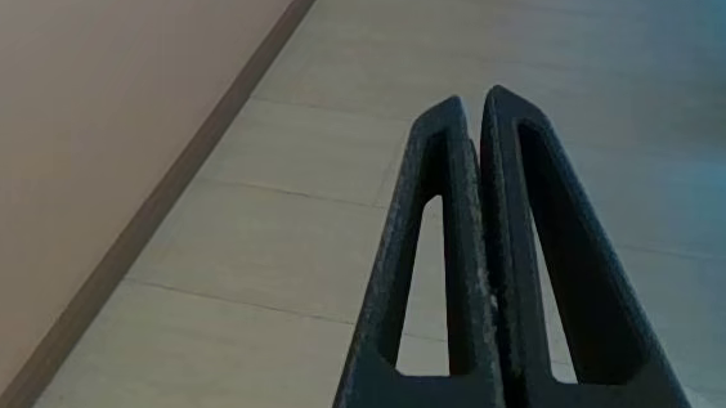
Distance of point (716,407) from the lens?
87.3 centimetres
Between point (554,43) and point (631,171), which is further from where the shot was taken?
Point (554,43)
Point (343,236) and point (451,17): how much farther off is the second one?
40.1 centimetres
